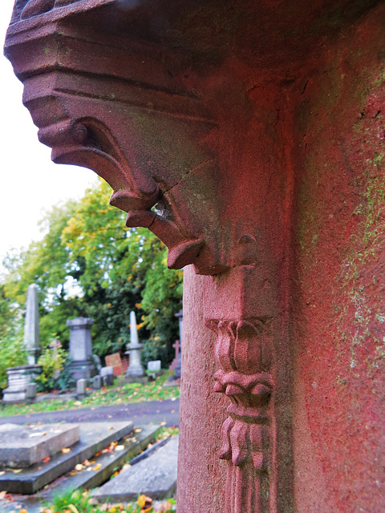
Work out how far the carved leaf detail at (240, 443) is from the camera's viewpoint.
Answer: 109 centimetres
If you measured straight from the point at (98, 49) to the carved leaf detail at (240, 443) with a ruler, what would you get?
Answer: 85 centimetres
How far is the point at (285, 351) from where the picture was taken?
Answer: 110 centimetres
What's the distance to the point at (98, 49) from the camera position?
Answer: 102 centimetres
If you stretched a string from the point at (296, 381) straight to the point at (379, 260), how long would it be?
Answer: 30 centimetres
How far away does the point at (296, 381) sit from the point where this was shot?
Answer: 108 centimetres
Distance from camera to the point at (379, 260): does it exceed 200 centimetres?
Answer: no
